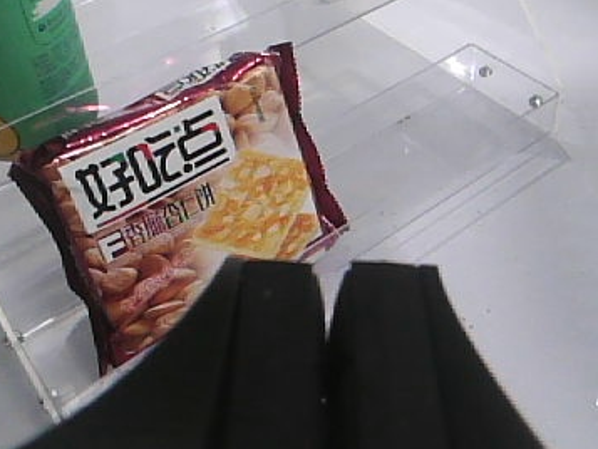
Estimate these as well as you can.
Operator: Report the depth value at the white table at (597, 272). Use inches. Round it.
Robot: Somewhere near 18 inches.
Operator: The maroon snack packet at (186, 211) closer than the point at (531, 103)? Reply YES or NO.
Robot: YES
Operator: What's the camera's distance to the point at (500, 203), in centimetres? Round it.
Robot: About 49 centimetres from the camera.
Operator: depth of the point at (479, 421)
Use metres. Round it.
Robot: That's 0.08 metres.
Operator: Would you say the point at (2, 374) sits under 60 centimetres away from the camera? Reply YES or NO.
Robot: YES
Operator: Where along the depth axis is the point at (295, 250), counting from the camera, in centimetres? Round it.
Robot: Roughly 44 centimetres.
